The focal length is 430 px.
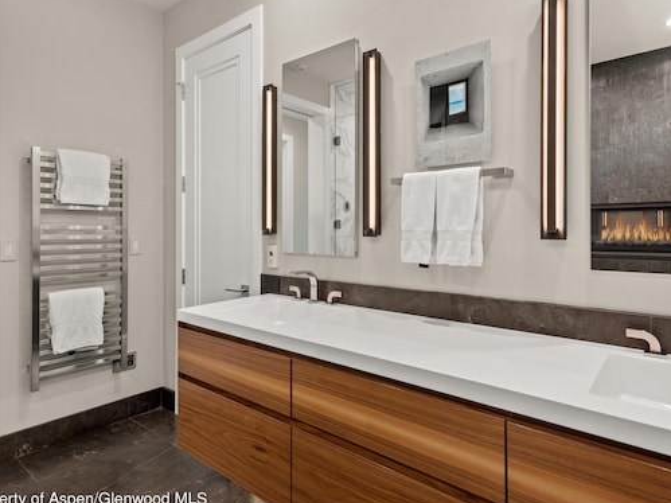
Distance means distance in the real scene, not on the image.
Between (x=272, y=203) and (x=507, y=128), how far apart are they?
1.22 metres

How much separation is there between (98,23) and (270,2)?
1.21 metres

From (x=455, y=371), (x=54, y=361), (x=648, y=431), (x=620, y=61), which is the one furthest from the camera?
(x=54, y=361)

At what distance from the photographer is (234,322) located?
1.59 metres

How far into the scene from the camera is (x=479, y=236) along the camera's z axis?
1.50 m

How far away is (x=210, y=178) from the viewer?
8.63ft

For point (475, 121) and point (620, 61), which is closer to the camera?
point (620, 61)

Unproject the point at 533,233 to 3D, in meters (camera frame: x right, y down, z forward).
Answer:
(0.68, -0.06, 1.44)

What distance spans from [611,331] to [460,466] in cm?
66

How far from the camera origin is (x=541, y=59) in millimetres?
1379

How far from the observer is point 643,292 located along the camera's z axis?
49.6 inches

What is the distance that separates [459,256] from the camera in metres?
1.52

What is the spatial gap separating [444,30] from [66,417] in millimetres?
2887

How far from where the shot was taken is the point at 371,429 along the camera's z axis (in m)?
1.18

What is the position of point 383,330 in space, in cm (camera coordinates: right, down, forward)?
(18, 30, 162)

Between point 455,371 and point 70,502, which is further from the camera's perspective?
point 70,502

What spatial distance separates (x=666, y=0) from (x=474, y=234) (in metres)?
0.87

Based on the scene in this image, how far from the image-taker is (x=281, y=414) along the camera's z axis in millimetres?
1430

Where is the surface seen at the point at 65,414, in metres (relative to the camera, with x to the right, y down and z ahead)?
(-1.60, 0.96, 2.58)

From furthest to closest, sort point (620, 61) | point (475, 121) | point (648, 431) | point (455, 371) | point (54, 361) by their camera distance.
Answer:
point (54, 361), point (475, 121), point (620, 61), point (455, 371), point (648, 431)

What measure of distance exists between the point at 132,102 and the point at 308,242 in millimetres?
1697

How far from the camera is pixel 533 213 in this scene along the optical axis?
144cm
